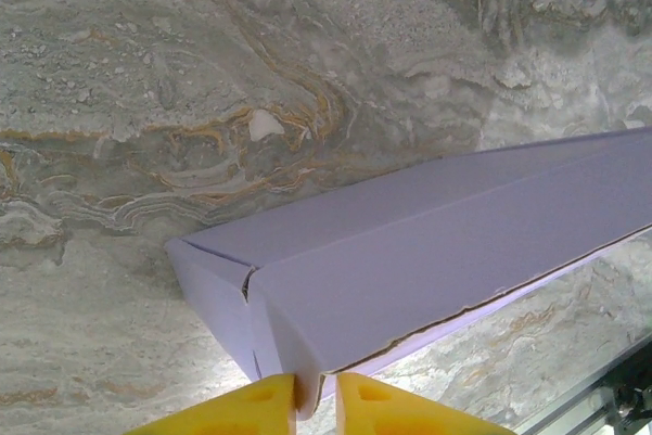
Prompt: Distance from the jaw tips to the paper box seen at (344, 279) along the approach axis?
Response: around 2.8 cm

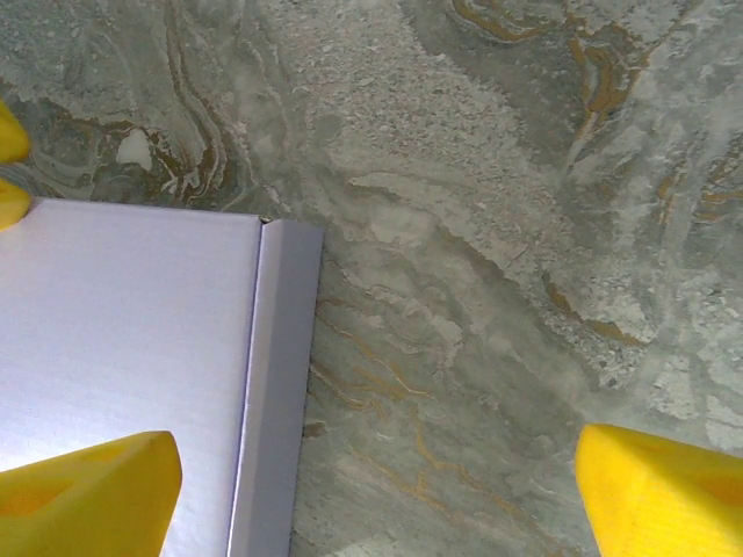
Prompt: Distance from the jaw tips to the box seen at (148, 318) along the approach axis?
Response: around 6.9 cm

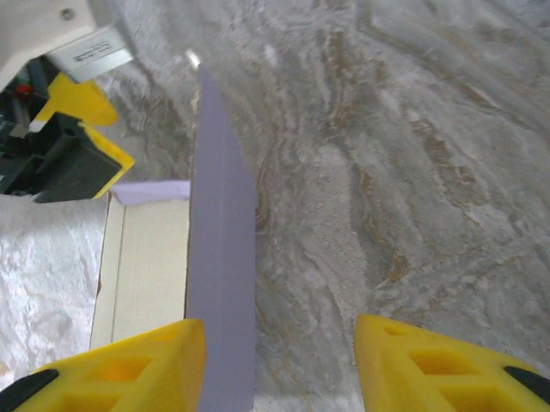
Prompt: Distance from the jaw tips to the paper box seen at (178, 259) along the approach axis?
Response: around 22.3 cm

